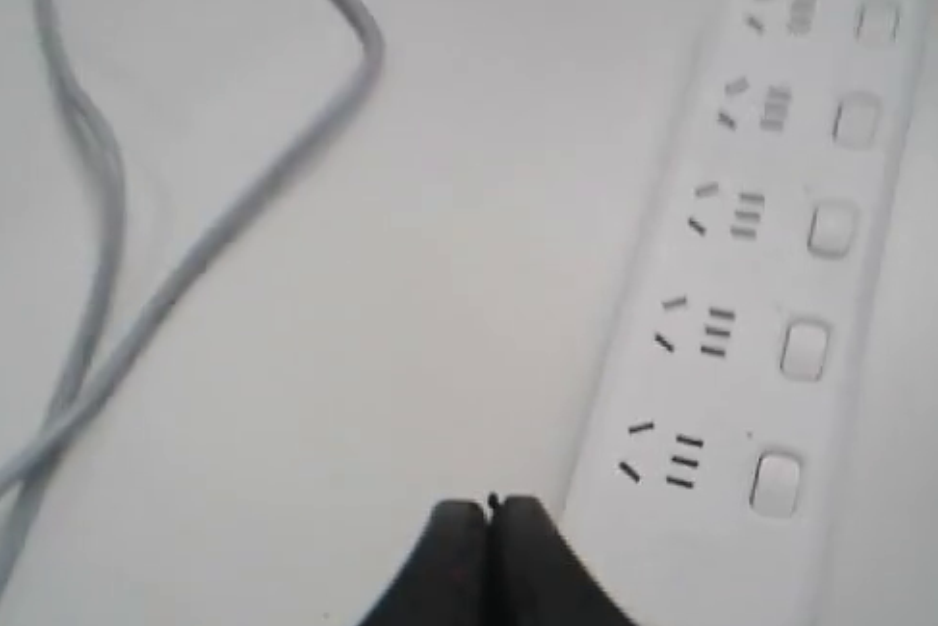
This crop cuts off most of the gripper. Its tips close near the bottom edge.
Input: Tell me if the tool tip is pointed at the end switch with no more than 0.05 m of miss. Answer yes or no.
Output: no
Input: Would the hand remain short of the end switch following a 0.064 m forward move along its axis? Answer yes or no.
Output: yes
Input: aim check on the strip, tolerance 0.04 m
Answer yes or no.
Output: no
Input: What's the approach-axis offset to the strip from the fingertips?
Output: 0.174 m
